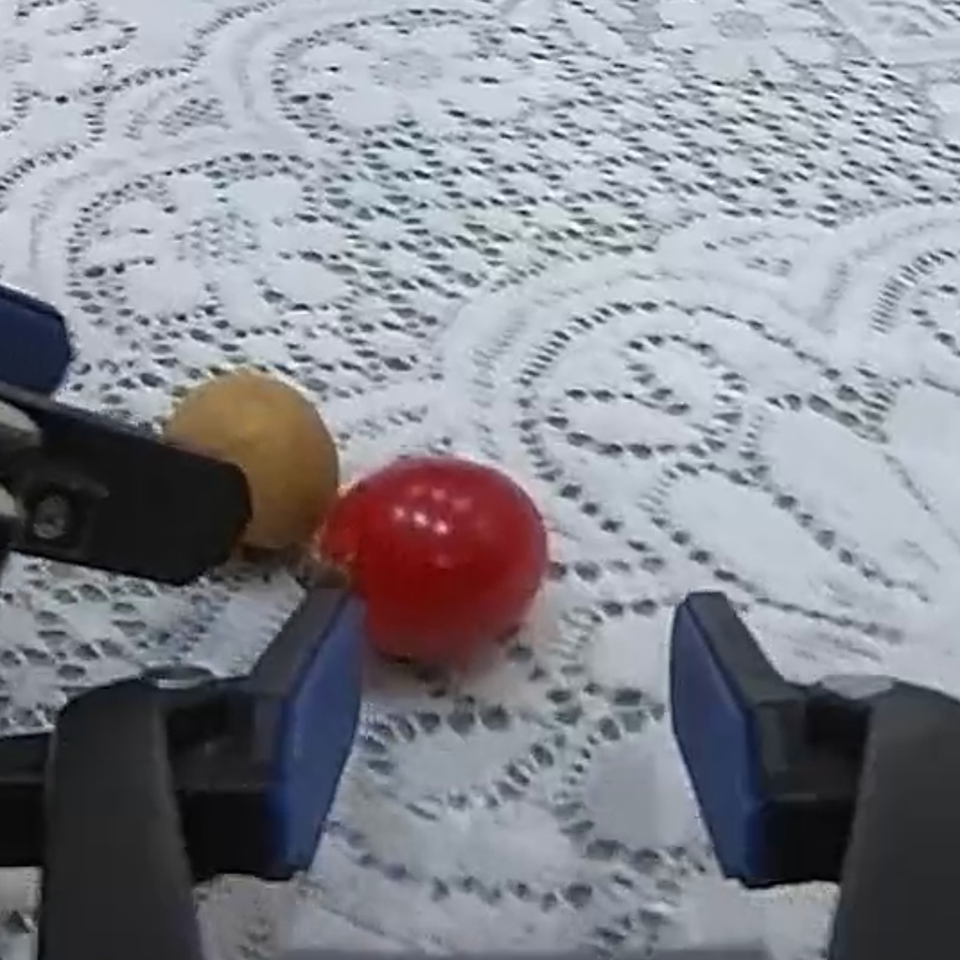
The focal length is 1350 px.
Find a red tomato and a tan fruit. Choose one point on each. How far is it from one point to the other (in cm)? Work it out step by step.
Red tomato: pixel (435, 541), depth ≈ 18.4 cm
Tan fruit: pixel (246, 420), depth ≈ 19.8 cm
Offset in the image plane ≈ 3.3 cm
Depth offset = 19.8 − 18.4 = 1.4 cm
Straight-line distance = √(offset in the image plane² + depth offset²) = √(3.3² + 1.4²) = 3.6 cm
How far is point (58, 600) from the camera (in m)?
0.198
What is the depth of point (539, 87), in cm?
31.6
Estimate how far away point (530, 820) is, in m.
0.176
